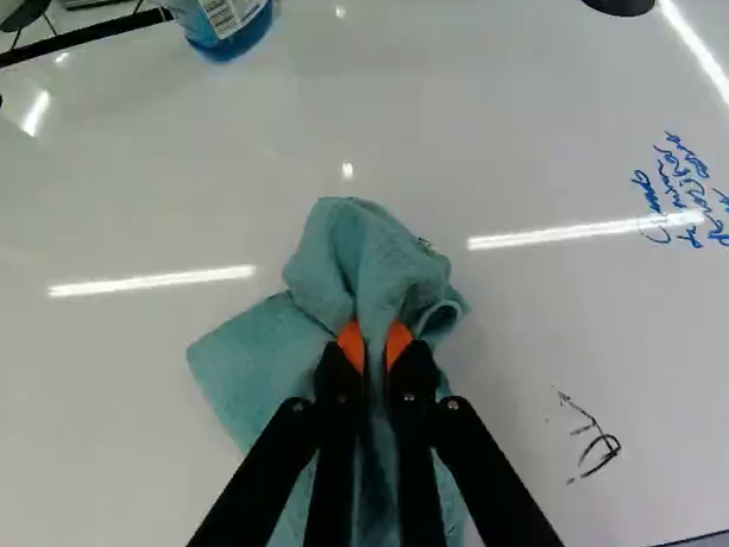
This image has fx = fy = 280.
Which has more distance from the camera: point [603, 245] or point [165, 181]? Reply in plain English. Point [165, 181], I'd say.
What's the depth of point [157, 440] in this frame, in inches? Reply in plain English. Maybe 7.9 inches.
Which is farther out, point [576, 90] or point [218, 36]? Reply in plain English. Probably point [218, 36].
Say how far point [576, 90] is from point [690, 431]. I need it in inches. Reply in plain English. roughly 11.8 inches
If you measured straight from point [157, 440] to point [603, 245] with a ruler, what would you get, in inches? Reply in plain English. approx 14.4 inches
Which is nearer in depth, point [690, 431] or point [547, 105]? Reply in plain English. Point [690, 431] is the nearer one.
